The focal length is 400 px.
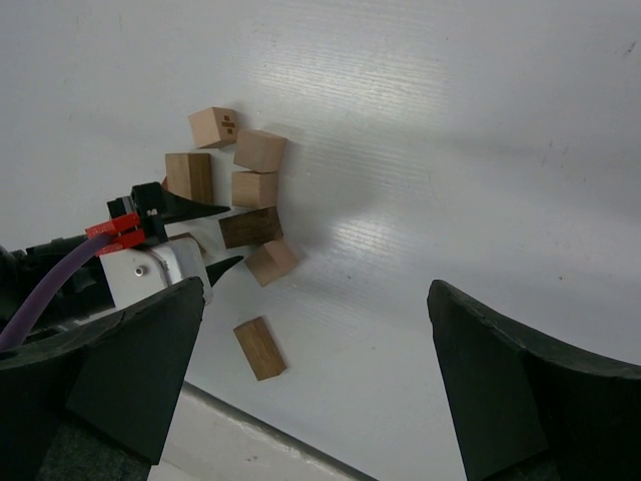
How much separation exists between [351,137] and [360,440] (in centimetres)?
28.7

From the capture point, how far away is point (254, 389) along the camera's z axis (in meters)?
0.43

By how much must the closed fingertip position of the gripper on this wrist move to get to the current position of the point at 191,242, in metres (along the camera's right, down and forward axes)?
(-0.072, -0.017, 0.074)

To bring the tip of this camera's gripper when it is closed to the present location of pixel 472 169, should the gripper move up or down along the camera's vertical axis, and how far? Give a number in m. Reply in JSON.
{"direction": "up", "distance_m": 0.069}

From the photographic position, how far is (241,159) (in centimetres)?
33.6

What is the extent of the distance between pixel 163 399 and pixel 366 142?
9.92 inches

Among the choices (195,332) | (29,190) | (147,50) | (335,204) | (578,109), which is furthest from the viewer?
(29,190)

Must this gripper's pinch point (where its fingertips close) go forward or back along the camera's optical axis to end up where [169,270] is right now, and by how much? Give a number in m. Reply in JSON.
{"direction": "forward", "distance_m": 0.055}

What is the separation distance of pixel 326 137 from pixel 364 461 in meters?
0.31

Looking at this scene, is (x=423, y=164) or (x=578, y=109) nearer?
(x=578, y=109)

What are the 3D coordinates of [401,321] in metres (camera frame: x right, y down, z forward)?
(0.063, 0.071, 0.339)

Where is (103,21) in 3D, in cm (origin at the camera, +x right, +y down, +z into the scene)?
(-23.3, -22.5, 40.4)

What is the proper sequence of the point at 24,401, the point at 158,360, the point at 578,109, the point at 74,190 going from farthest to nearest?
the point at 74,190
the point at 578,109
the point at 158,360
the point at 24,401

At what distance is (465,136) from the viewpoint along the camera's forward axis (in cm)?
28.8

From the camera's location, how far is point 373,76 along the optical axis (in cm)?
30.6

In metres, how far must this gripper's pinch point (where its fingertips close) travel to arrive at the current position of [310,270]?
0.22

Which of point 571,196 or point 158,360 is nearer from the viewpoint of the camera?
point 158,360

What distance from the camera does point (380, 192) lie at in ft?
1.06

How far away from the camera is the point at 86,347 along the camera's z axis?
8.2cm

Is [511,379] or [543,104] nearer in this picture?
[511,379]

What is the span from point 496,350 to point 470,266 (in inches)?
9.05

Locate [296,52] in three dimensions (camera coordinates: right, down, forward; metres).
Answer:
(-0.026, -0.155, 0.327)

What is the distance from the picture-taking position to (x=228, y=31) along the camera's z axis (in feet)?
1.14

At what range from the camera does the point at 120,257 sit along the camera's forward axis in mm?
203

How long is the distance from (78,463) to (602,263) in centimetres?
30.8

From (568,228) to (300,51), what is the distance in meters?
0.25

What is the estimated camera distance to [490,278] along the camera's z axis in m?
0.30
